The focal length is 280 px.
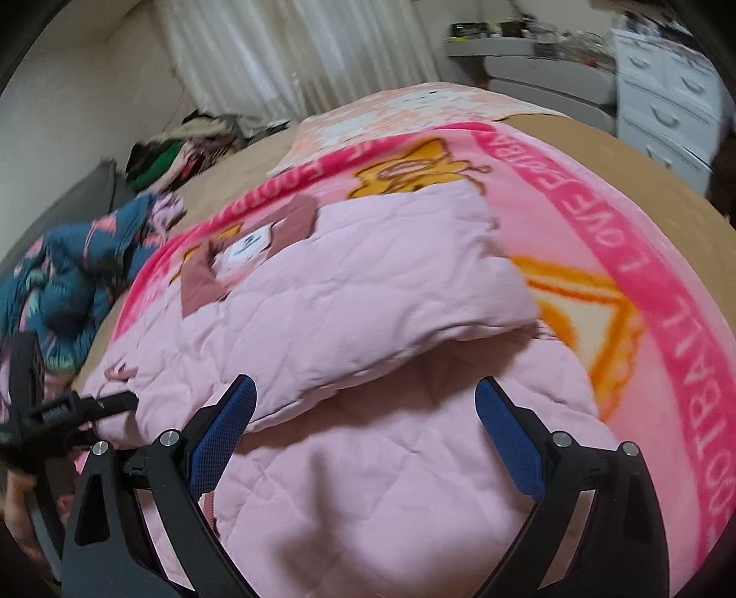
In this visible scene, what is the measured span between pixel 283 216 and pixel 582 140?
0.56 meters

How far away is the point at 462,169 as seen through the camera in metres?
0.36

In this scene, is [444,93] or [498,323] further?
[444,93]

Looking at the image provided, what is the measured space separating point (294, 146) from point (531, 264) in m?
0.91

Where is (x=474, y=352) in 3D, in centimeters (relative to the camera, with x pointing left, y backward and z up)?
(-6.4, -15.7, -3.0)

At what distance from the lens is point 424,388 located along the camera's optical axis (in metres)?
0.16

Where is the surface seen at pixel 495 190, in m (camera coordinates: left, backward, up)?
(-0.158, -0.302, 0.137)

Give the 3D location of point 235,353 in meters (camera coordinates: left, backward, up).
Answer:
(0.092, -0.181, -0.036)

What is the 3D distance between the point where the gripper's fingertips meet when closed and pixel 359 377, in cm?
0.9

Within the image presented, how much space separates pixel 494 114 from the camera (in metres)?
0.51

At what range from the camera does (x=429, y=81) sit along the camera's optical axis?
6.233ft

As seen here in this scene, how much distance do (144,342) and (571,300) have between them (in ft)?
1.66

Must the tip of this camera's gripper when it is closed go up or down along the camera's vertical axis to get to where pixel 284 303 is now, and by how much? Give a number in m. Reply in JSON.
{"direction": "up", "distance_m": 0.035}

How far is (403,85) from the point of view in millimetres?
1959

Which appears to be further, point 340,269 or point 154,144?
point 154,144

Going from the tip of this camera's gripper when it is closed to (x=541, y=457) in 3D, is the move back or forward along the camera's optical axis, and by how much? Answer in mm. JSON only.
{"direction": "back", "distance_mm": 70}

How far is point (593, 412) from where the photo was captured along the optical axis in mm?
112

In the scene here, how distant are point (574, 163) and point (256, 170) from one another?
0.89 m

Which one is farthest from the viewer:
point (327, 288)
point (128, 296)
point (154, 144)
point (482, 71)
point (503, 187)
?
point (482, 71)

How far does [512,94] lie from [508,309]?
6.454ft

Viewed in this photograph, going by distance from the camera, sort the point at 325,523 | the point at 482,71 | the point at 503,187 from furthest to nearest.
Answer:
the point at 482,71
the point at 503,187
the point at 325,523

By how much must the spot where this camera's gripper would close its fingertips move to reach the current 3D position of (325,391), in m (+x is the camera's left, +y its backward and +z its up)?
(0.022, -0.013, -0.010)

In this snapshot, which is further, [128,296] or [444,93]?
[444,93]

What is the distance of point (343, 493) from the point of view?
0.13m

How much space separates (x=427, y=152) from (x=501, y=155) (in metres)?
0.13

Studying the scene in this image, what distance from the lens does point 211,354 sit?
20.1cm

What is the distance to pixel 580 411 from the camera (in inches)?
4.52
